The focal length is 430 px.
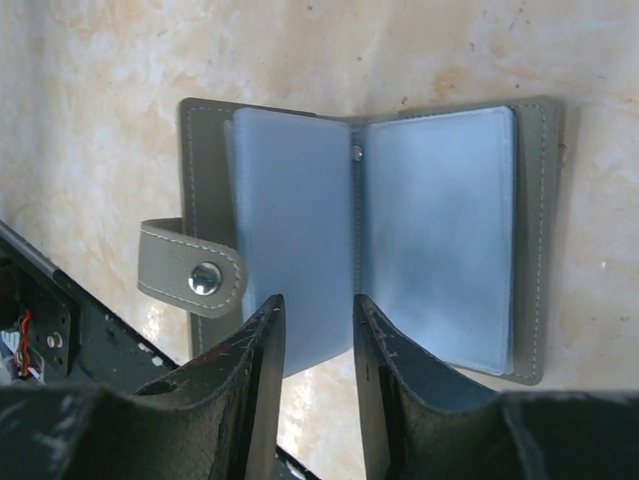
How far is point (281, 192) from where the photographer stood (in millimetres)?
152

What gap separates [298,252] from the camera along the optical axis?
16.0cm

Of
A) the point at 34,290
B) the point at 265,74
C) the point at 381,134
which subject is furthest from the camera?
the point at 34,290

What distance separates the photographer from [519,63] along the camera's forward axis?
150mm

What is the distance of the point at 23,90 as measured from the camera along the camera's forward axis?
360 millimetres

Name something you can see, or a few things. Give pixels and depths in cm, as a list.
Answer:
- grey card holder (202,130): 14.4 cm

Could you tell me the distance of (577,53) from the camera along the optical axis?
14.0 centimetres

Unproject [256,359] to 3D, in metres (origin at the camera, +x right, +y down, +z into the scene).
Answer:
(-0.013, 0.025, 0.091)

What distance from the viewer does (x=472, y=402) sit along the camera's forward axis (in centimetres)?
6.4

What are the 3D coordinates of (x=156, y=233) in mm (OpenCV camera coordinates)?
(-51, -2, 136)

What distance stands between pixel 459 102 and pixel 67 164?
0.993ft

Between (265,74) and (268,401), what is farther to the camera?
(265,74)

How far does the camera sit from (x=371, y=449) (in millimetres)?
99

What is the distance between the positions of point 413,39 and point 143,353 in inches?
10.63

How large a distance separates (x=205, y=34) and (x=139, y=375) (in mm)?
237

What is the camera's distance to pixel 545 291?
15.6cm

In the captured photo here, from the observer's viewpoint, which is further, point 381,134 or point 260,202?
point 381,134

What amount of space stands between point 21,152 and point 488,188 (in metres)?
0.40
